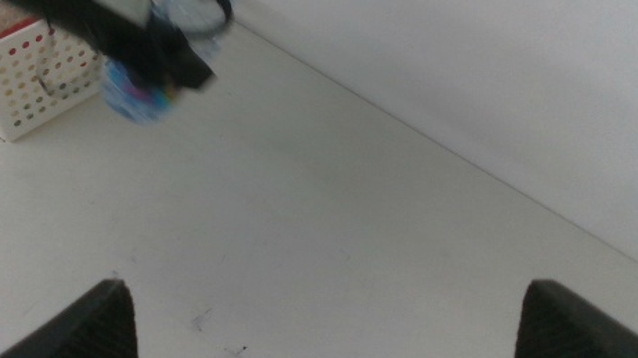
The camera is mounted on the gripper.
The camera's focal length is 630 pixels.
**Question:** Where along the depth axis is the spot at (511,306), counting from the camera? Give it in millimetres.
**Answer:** 666 millimetres

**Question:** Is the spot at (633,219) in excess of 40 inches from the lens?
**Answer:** no

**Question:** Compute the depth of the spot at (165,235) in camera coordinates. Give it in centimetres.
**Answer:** 65.2 centimetres

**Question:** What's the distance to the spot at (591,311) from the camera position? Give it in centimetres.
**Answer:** 10.2 centimetres

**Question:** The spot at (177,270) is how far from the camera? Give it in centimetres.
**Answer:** 63.1 centimetres

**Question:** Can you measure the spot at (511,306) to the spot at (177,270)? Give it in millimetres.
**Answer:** 346 millimetres

